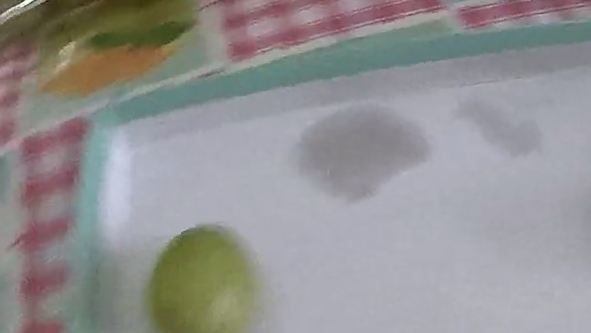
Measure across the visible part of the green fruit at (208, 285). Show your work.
Physical size ≈ 4.1 cm
Endpoints: (155, 327), (246, 256)
Size in the image = √((246 − 155)² + (327 − 256)²) = 115 px
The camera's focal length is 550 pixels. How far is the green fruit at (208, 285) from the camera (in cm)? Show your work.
Depth = focal length × physical size ÷ size in the image = 550 × 4.1 ÷ 115 = 19.6 cm
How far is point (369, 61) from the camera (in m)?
0.245
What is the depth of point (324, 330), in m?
0.206
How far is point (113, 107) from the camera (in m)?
0.235
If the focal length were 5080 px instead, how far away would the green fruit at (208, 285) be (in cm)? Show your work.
Depth = focal length × physical size ÷ size in the image = 5080 × 4.1 ÷ 115 = 181.1 cm
